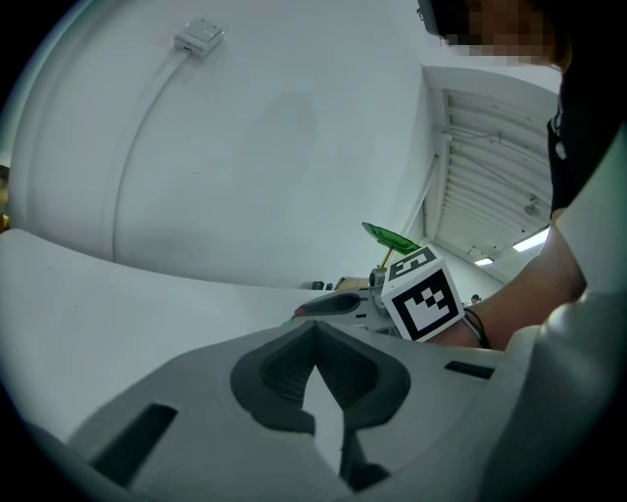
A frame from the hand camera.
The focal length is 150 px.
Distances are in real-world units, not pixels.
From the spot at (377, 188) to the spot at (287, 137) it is 61.9 cm.
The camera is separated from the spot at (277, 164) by 39.2 cm.
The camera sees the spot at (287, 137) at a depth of 36.8 cm.
